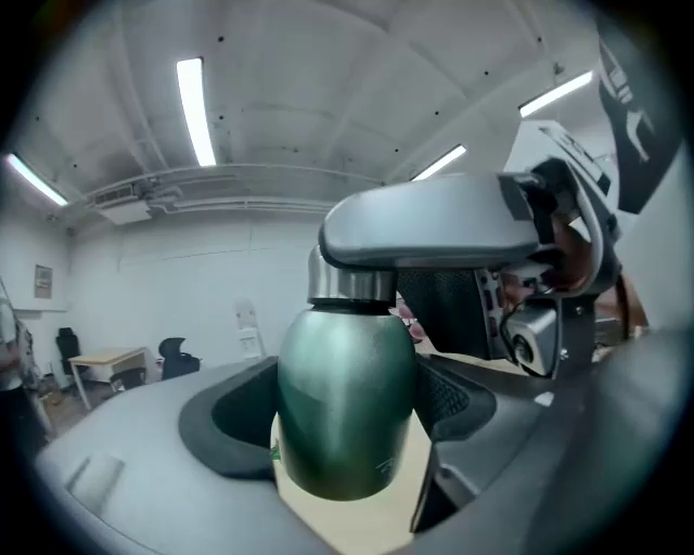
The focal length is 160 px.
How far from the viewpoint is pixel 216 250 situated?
225.4cm

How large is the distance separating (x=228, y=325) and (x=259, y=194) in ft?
7.722

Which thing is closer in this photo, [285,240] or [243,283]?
[243,283]

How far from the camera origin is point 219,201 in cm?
189.6

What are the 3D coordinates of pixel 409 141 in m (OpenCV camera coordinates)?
(1.182, -2.577, 2.488)

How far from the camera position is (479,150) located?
221.2 cm

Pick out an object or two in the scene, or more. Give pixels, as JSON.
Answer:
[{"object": "dark green metal bottle", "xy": [346, 417]}]

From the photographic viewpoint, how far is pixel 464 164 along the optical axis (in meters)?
2.618

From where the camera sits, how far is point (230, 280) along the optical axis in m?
2.298

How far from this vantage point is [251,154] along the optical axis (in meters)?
2.182

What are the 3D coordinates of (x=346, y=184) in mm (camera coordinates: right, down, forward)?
(-19, -2078, 3427)

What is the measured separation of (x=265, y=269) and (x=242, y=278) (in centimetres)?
40.0

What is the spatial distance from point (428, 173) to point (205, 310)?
422.1 centimetres

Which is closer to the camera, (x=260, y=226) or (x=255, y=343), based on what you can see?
(x=255, y=343)

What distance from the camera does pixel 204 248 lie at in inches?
85.10

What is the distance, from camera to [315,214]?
3175 millimetres

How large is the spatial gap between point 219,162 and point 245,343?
3019 millimetres
